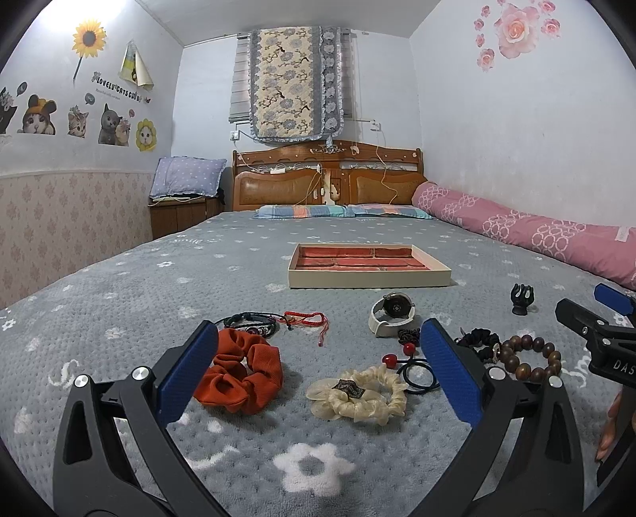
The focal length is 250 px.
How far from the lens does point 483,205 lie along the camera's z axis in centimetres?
121.6

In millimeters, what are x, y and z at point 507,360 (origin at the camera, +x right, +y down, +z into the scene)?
(212, 120, 195)

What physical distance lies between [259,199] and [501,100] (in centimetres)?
198.9

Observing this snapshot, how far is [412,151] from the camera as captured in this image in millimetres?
2135

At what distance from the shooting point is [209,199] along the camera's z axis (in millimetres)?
1845

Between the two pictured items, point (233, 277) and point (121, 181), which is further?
point (121, 181)

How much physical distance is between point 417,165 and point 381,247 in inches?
74.05

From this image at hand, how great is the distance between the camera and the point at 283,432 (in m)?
0.152

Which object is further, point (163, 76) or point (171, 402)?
point (163, 76)

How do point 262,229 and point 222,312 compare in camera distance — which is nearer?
point 222,312

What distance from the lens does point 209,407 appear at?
0.167 meters

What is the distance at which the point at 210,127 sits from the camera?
202.7cm

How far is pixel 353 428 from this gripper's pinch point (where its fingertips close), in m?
0.108

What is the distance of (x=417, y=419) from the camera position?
156 millimetres

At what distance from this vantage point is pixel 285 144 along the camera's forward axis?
2106mm

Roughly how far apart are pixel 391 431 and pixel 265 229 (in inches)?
44.49

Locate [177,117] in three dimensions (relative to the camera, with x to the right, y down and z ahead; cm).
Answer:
(-146.6, -141.4, 196.5)

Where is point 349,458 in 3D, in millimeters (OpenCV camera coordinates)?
(22, 143, 126)

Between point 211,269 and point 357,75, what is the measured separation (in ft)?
7.802

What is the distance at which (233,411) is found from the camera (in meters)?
0.149

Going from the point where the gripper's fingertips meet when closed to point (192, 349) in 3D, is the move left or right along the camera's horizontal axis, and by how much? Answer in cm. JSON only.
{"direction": "left", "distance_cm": 4.9}

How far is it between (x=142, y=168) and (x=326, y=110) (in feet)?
5.574

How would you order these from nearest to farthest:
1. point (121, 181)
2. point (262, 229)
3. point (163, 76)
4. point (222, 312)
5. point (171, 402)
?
point (171, 402) → point (222, 312) → point (262, 229) → point (121, 181) → point (163, 76)

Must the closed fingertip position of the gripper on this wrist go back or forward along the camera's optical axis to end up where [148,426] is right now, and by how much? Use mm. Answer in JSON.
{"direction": "back", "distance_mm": 90}

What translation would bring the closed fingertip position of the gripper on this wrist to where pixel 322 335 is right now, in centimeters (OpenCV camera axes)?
(0.6, 7.1, 17.4)

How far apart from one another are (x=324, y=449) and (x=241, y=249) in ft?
2.258

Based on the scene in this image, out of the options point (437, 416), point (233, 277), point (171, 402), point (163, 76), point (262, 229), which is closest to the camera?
point (171, 402)
